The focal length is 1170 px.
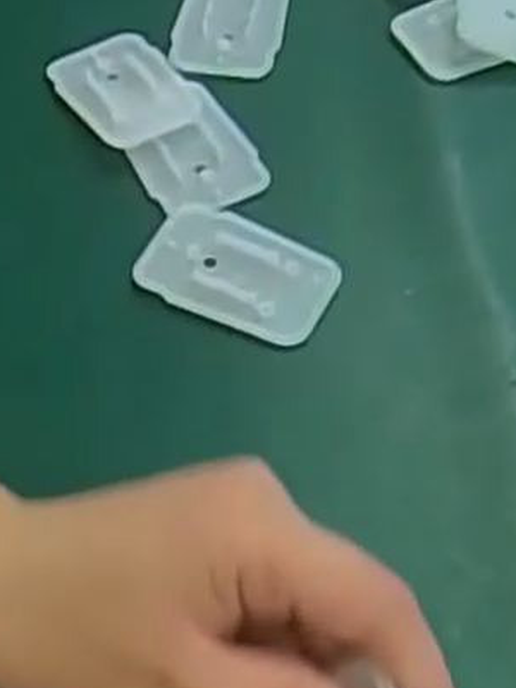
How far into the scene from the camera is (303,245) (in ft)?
1.425

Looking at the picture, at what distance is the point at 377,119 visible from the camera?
0.470 metres

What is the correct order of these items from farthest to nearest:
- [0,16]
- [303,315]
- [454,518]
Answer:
1. [0,16]
2. [303,315]
3. [454,518]

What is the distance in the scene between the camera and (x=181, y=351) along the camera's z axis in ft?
1.446

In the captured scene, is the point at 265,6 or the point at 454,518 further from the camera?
the point at 265,6

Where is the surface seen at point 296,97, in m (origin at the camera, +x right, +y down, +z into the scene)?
(0.016, -0.098, 0.479)

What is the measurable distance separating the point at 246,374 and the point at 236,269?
3.8 cm

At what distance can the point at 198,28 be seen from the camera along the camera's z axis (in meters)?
0.498

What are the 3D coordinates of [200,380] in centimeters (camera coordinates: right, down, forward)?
(-2.2, 1.4, 44.1)

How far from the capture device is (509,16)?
18.92 inches

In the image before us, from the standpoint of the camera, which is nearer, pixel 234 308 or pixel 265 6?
pixel 234 308

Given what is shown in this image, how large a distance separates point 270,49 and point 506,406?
0.186m

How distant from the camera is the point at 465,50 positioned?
0.479m

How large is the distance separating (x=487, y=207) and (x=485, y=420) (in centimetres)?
8.9

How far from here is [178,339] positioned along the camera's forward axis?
43.9 centimetres

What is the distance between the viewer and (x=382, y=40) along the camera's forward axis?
0.491m

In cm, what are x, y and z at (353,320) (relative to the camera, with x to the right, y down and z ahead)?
(3.4, -0.8, 42.3)

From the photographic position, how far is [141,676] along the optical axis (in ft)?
0.815

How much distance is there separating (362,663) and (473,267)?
8.01 inches

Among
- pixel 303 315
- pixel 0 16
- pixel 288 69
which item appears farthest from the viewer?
pixel 0 16

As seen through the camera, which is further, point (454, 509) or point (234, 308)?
point (234, 308)

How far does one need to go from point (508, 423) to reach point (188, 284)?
0.409 ft
